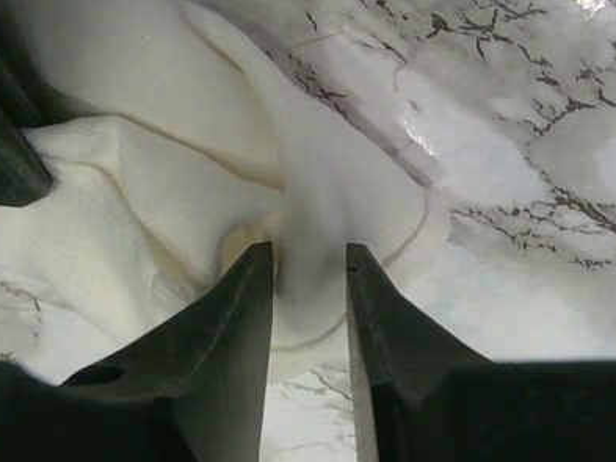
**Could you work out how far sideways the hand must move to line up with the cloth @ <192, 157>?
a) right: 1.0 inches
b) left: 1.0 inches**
b

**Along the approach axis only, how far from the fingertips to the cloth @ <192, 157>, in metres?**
0.014 metres

